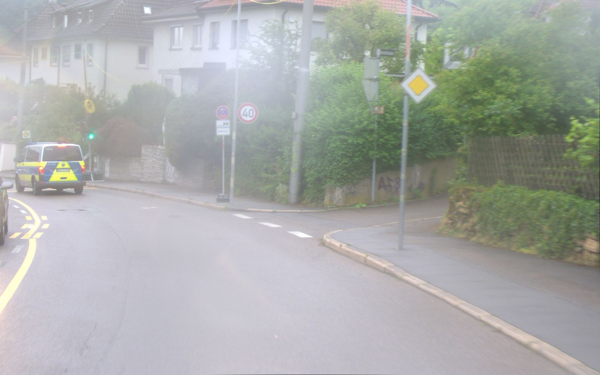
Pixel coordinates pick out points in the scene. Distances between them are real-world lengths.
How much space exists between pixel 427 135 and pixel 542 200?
42.9ft

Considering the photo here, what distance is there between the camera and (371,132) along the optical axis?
96.4 feet

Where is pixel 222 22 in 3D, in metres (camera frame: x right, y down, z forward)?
(-3.82, -8.17, 54.65)

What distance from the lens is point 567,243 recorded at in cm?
1553

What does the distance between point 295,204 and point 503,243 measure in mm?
13284

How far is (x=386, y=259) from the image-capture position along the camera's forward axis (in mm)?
15500

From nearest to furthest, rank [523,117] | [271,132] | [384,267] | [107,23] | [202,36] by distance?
[384,267] < [523,117] < [271,132] < [202,36] < [107,23]

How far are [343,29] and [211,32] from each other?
41.2 feet

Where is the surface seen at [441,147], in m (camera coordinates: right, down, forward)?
(4.07, -1.04, 30.42)

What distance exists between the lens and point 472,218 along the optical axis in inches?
782

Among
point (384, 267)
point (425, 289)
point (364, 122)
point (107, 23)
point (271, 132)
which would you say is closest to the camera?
point (425, 289)

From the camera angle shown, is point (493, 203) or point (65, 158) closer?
point (493, 203)

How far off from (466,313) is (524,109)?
829cm

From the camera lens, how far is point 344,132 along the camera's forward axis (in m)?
29.3

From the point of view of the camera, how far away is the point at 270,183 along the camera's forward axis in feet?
116

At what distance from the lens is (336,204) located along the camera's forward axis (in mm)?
29351

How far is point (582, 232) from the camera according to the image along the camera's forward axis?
1512 centimetres

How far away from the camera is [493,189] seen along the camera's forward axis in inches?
759

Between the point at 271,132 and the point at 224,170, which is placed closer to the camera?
the point at 271,132

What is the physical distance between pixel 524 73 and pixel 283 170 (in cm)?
1615

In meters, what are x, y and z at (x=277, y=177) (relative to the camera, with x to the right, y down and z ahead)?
(-0.66, -0.21, 35.09)

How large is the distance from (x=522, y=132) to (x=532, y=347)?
11281mm
